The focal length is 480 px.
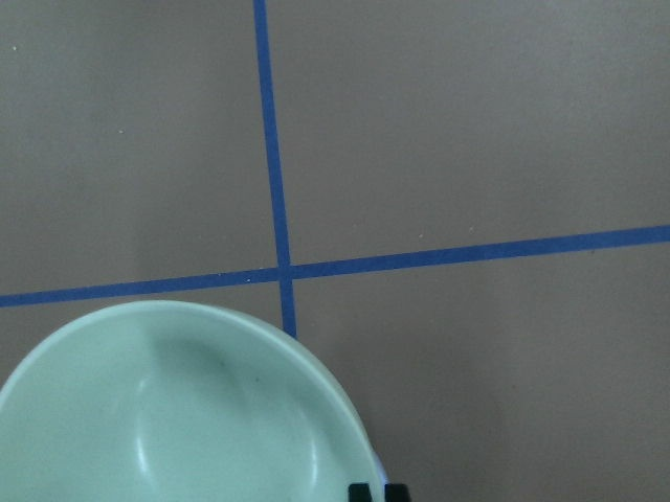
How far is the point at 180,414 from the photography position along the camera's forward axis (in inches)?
8.09

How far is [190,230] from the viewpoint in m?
0.366

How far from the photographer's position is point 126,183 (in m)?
0.386

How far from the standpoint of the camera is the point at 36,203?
41.3 centimetres

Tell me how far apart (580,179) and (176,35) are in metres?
0.316

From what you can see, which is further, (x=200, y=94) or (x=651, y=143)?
(x=200, y=94)

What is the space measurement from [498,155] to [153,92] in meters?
0.269

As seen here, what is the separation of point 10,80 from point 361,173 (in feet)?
1.120

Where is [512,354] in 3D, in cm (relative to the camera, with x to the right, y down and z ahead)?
(10.9, 6.5, 29.8)

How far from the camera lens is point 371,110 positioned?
0.334 m

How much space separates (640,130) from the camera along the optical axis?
0.945ft

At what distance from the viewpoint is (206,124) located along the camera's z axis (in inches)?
14.52

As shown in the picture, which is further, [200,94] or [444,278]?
[200,94]

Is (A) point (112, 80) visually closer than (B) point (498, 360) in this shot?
No

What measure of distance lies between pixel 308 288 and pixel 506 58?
0.200 meters

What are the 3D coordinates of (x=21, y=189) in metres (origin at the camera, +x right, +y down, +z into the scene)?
(-0.273, -0.052, 0.420)

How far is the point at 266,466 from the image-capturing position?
8.17 inches

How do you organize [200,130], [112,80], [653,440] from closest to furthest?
[653,440] → [200,130] → [112,80]

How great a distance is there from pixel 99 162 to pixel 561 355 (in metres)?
0.371

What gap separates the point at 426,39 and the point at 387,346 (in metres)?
0.209

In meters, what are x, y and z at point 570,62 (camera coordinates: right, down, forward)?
(0.147, -0.118, 0.302)

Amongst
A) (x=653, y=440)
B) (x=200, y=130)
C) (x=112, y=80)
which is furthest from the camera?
(x=112, y=80)

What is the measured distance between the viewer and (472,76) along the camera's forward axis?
0.316 meters
